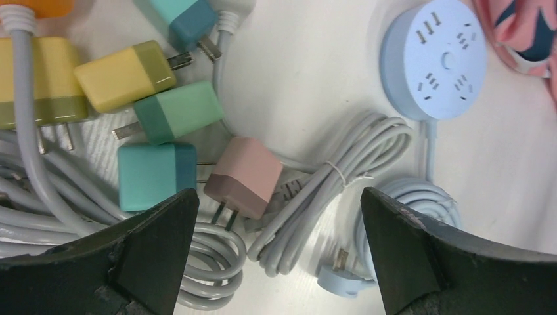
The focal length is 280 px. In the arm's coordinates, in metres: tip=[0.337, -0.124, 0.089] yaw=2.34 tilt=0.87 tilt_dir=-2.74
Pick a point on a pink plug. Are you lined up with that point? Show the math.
Pink plug: pixel (243, 177)
Spot straight below the gripper: (254, 181)
Error right in the picture ~ -0.008 m
Error up in the picture ~ 0.003 m
Picture right, in the arm's axes = (cos(yaw), sin(yaw)) = (cos(2.34), sin(2.34)) = (-0.696, 0.718)
Picture up, in the arm's axes = (-sin(yaw), cos(yaw)) = (-0.718, -0.696)
Move = error right * picture right + error up * picture up = -0.008 * (-0.696, 0.718) + 0.003 * (-0.718, -0.696) = (0.003, -0.008) m
New position = tip + move = (0.337, -0.124) + (0.003, -0.008) = (0.340, -0.132) m
Distance to move = sqrt(0.003**2 + (-0.008)**2) = 0.009 m
Lined up (within 0.02 m)? 0.009 < 0.02, so yes
